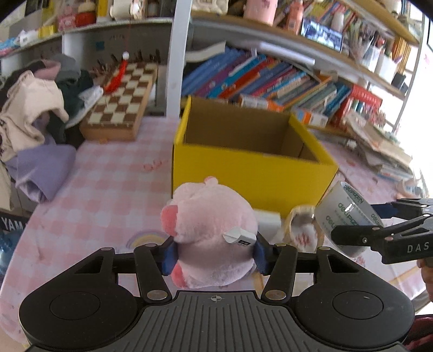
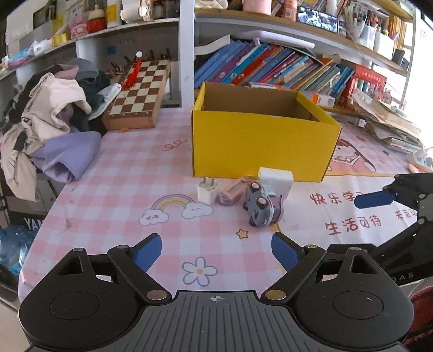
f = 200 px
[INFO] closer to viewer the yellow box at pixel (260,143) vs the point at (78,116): yellow box at pixel (260,143)
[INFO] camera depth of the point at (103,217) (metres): 0.266
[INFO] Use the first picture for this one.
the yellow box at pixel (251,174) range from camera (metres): 0.265
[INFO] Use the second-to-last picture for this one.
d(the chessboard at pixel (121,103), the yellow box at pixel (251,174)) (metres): 0.380
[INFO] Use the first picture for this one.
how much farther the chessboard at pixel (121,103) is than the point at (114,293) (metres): 0.376
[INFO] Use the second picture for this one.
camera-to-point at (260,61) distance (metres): 0.597
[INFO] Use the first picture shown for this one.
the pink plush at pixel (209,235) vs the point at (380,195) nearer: pink plush at pixel (209,235)
